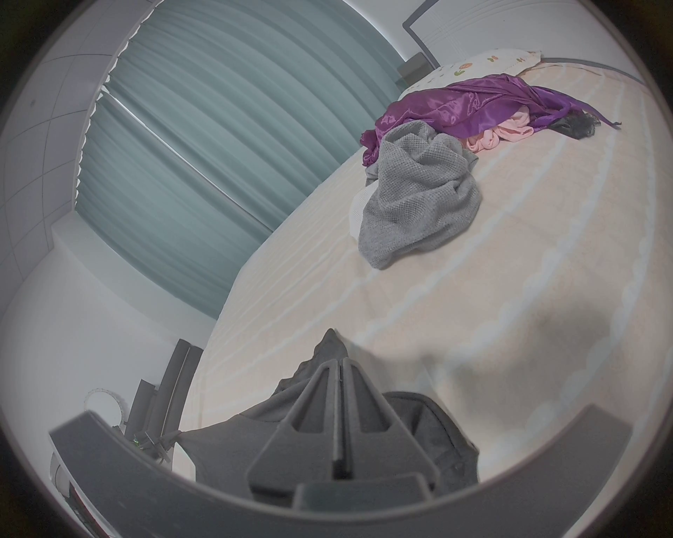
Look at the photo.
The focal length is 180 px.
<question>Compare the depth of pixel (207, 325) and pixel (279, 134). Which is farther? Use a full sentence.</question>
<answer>Out of pixel (207, 325) and pixel (279, 134), the one further from the camera is pixel (207, 325).</answer>
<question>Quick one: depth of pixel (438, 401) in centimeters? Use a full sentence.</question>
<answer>From the lens, pixel (438, 401) is about 10.9 centimetres away.</answer>
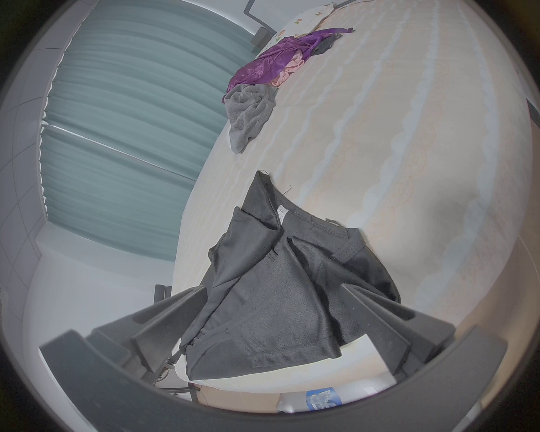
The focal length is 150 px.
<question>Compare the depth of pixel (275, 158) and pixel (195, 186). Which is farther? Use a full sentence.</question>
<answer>Out of pixel (275, 158) and pixel (195, 186), the one further from the camera is pixel (195, 186).</answer>
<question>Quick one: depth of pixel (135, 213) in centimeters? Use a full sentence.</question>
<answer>From the lens, pixel (135, 213) is about 157.3 centimetres away.</answer>
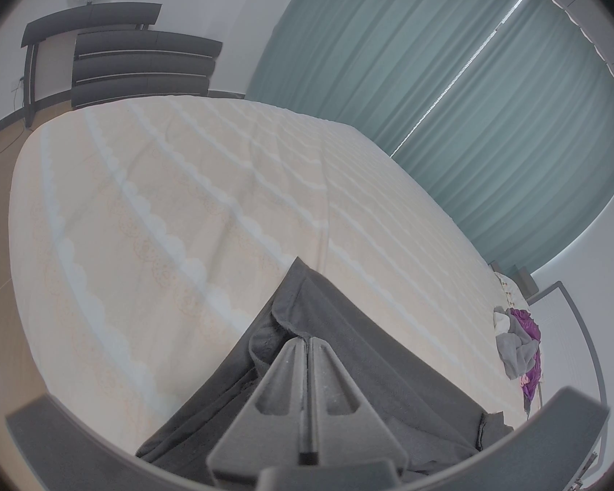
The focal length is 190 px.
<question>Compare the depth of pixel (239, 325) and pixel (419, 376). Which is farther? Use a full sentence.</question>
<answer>Out of pixel (239, 325) and pixel (419, 376), the one further from the camera is pixel (419, 376).</answer>
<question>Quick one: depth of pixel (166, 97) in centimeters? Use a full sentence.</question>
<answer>From the lens, pixel (166, 97) is about 25.9 centimetres away.</answer>
